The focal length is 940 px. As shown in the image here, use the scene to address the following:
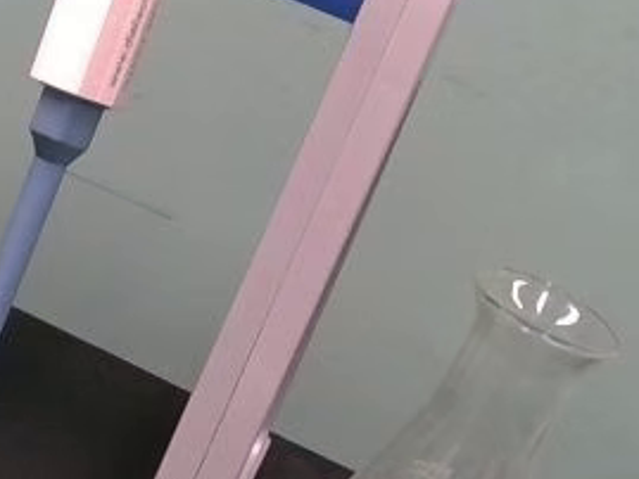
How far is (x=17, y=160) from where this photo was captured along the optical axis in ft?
2.39

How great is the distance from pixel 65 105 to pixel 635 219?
1.590 ft

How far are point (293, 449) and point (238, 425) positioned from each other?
185 millimetres

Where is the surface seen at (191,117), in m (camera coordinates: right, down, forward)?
(-0.095, -0.090, 0.687)

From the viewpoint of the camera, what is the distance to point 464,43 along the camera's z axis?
62.8cm

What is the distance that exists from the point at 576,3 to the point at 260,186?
242 mm

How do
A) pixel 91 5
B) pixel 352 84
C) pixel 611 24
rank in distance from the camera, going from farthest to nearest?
pixel 611 24 → pixel 352 84 → pixel 91 5

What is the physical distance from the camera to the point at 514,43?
2.042ft

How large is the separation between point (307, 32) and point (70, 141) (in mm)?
435

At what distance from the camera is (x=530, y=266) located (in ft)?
2.17

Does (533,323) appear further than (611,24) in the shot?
No

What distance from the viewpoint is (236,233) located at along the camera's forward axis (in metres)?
0.70

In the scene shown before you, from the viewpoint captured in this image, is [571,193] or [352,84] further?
[571,193]

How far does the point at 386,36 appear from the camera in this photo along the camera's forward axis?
245 millimetres

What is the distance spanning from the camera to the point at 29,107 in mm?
713

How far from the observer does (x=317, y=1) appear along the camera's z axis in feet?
0.84

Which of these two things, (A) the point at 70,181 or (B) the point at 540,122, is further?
(A) the point at 70,181

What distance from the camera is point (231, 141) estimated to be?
2.249 ft

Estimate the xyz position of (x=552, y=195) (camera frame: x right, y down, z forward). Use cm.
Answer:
(15.2, -2.8, 64.5)

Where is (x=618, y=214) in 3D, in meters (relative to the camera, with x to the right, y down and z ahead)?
(0.193, -0.015, 0.640)

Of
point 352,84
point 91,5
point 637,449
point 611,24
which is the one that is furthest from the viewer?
point 637,449

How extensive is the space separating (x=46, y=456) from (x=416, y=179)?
368mm

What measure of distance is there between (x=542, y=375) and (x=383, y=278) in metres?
0.43
